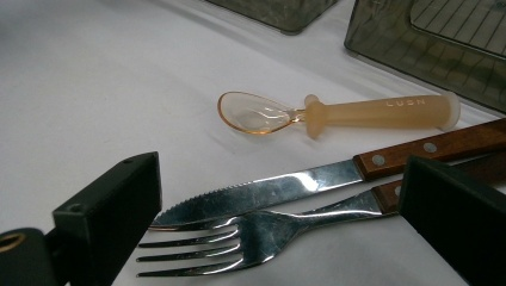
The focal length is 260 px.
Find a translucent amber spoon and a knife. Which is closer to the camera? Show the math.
Translucent amber spoon: pixel (253, 114), depth ≈ 16.0 cm
Knife: pixel (476, 140), depth ≈ 12.8 cm
Depths: 12.8 < 16.0
Closer to the camera: knife
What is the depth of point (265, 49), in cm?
19.8
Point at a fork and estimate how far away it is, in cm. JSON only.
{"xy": [266, 229], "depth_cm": 11.6}
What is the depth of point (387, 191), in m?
0.12
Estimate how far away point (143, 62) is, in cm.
19.8
